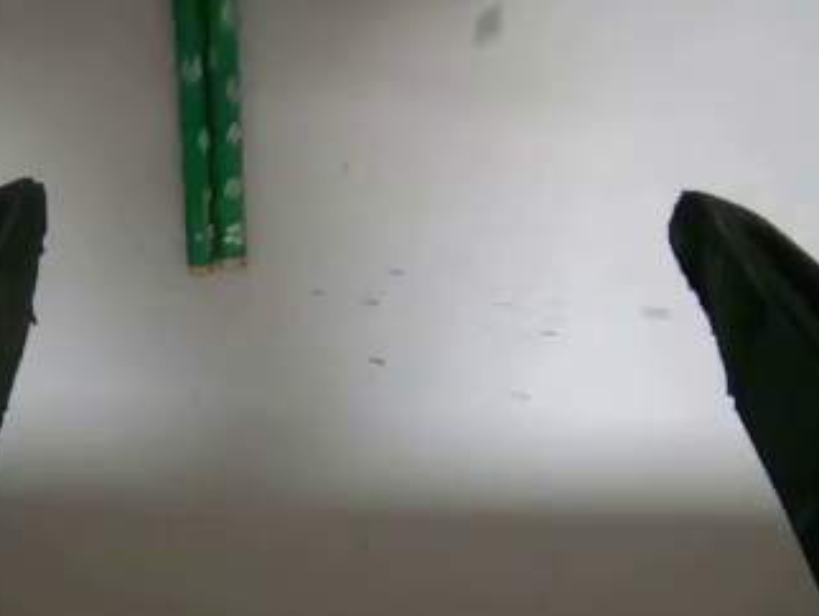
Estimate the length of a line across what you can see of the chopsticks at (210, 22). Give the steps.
Physical size ≈ 1.5 cm
Edges: (175, 24), (238, 22)
Size in pixels = √((238 − 175)² + (24 − 22)²) = 63 px
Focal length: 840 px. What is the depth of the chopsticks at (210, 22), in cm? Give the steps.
Distance from the camera = focal length × physical size / size in pixels = 840 × 1.5 / 63 = 20.0 cm
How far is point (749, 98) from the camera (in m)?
0.232
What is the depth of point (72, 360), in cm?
22.0
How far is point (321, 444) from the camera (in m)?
0.237
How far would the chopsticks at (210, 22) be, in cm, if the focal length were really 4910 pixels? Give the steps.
Distance from the camera = focal length × physical size / size in pixels = 4910 × 1.5 / 63 = 116.9 cm
